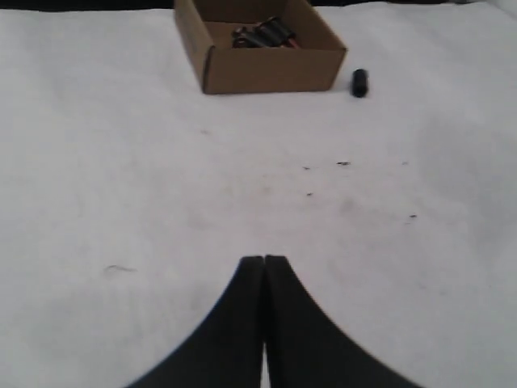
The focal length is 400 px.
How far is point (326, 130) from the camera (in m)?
0.400
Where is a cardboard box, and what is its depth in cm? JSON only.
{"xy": [224, 69], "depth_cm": 38.1}
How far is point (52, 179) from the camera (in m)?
0.287
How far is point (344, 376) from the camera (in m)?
0.061
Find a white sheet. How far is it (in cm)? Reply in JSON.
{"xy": [157, 178], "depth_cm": 30.9}
